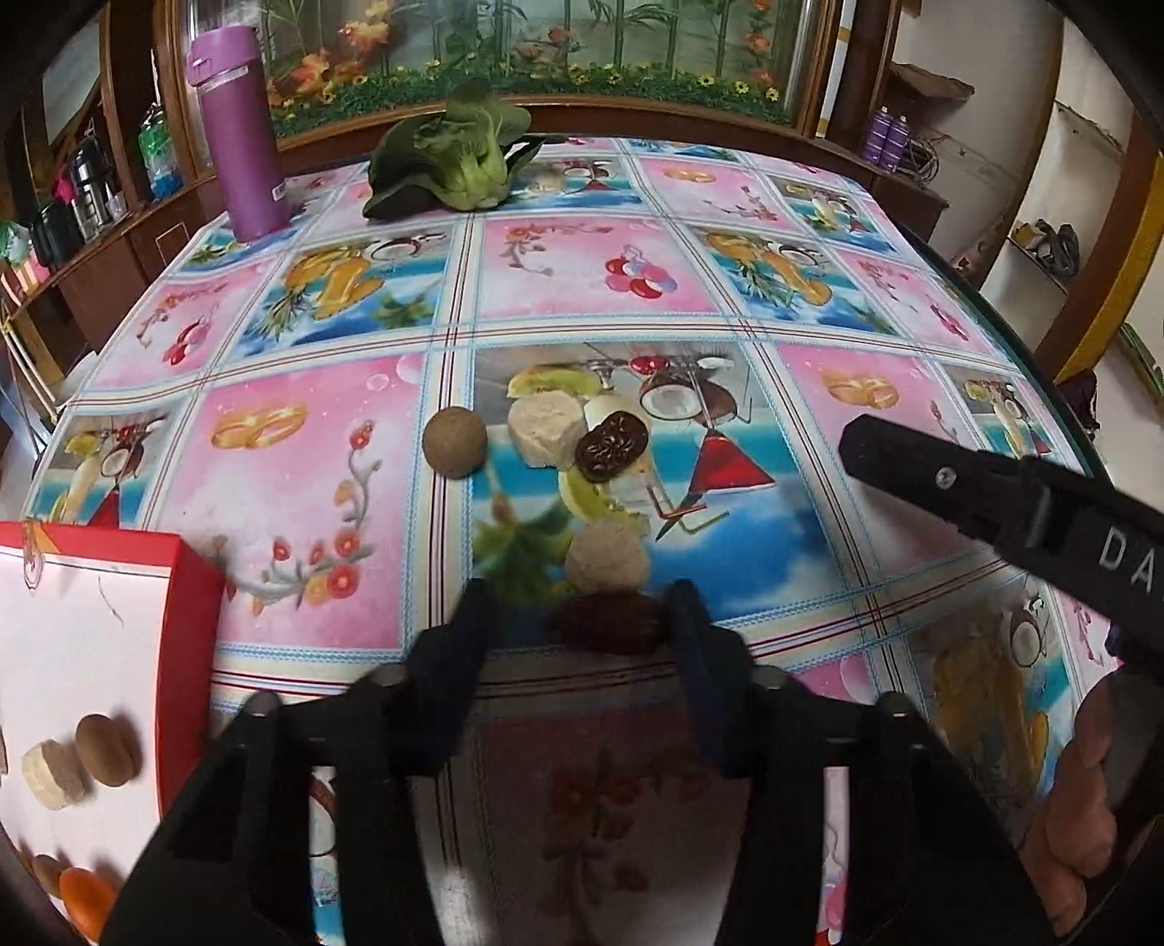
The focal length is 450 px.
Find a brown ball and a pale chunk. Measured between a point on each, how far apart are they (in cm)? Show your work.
Brown ball: pixel (455, 442), depth ≈ 13.8 cm
Pale chunk: pixel (546, 430), depth ≈ 14.2 cm
Difference across the image ≈ 2.9 cm
Depth difference = 14.2 - 13.8 = 0.4 cm
Distance = sqrt(difference across the image^2 + depth difference^2) = sqrt(2.9^2 + 0.4^2) = 2.9 cm
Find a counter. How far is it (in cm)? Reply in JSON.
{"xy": [313, 452], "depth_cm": 15.2}
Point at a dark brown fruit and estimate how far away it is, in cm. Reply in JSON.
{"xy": [608, 623], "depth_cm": 11.4}
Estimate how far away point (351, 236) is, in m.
0.260
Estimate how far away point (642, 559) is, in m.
0.123
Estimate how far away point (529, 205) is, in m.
0.290
